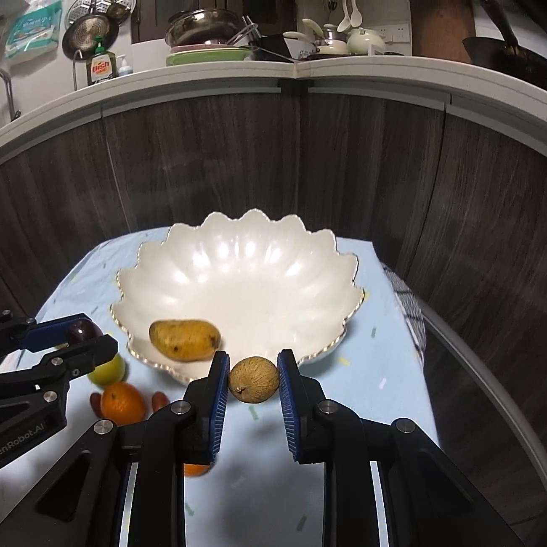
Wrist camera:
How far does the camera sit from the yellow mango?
Looks like 24.1 centimeters.
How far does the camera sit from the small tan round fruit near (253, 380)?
Looks like 10.3 centimeters.
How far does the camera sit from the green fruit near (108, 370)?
Looks like 23.0 centimeters.
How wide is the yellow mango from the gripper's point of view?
Just about 4.3 centimeters.
